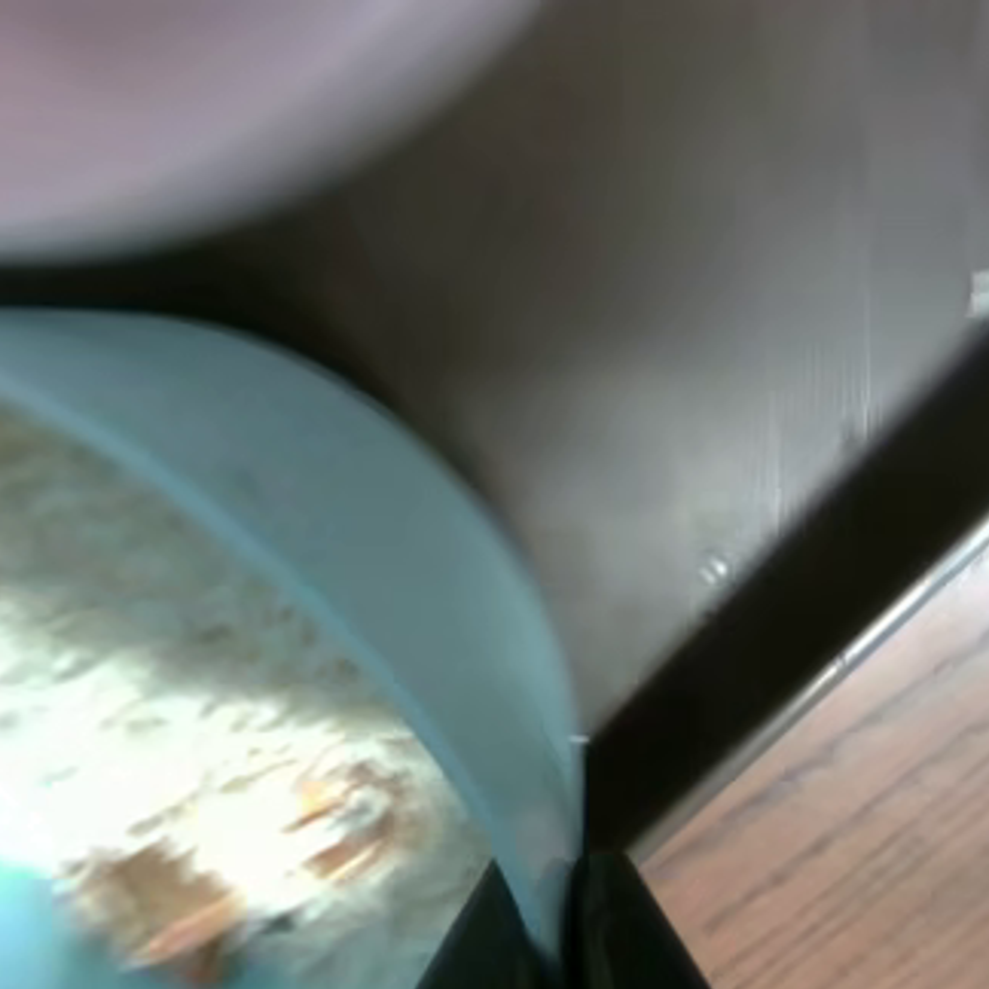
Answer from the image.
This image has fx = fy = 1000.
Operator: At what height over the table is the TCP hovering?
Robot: about 5.6 cm
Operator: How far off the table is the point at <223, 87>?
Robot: about 0.0 cm
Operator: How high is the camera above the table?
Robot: about 12.7 cm
